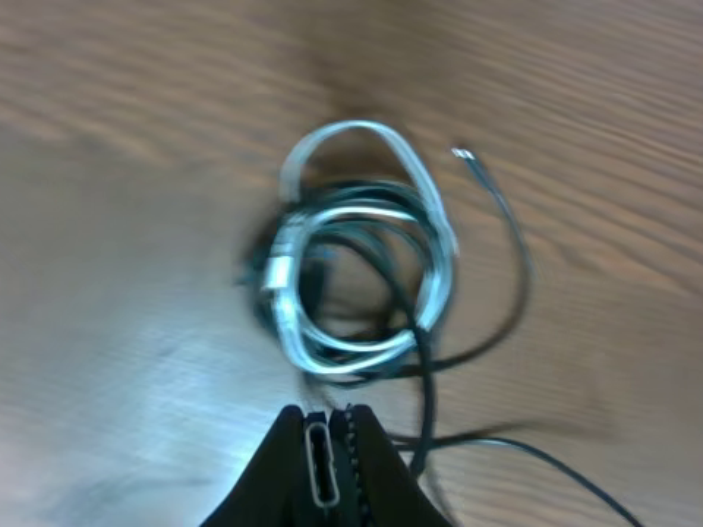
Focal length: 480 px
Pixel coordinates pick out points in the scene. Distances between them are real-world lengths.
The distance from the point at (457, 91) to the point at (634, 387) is 23 cm.
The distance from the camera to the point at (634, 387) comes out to 33 cm.
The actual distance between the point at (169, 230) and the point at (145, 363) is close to 8 cm.
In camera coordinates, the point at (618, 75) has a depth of 31 cm.
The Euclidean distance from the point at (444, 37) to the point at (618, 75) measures 12 cm.
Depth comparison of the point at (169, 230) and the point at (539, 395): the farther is the point at (539, 395).
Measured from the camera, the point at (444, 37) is 29 cm away.
